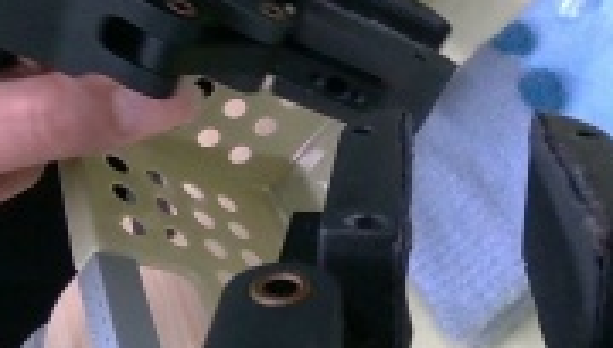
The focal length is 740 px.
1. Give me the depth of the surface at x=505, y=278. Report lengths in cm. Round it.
Approximately 19 cm
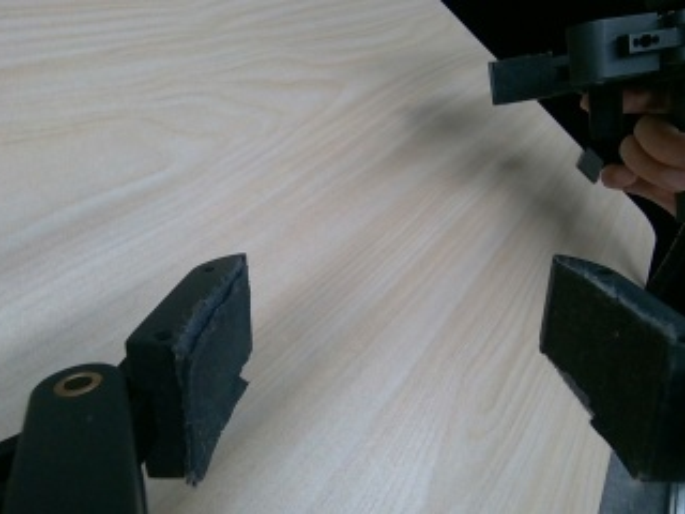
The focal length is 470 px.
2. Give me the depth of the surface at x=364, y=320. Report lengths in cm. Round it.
Approximately 19 cm
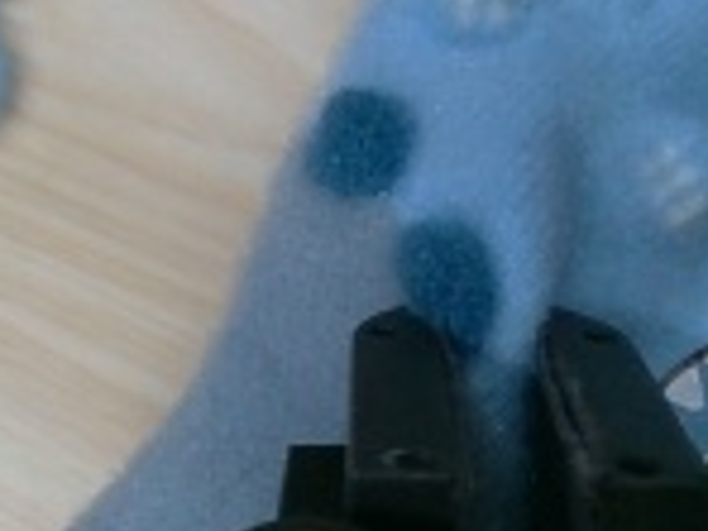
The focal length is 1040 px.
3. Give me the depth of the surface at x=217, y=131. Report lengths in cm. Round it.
Approximately 18 cm
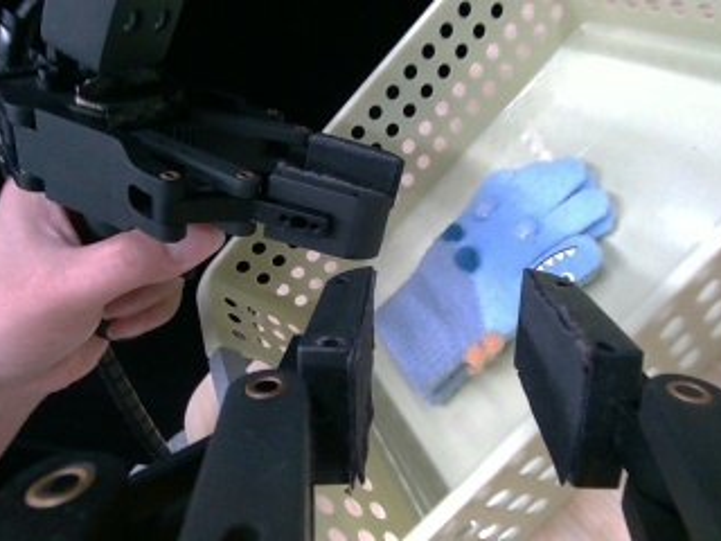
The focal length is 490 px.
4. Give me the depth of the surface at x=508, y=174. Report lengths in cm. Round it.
Approximately 27 cm
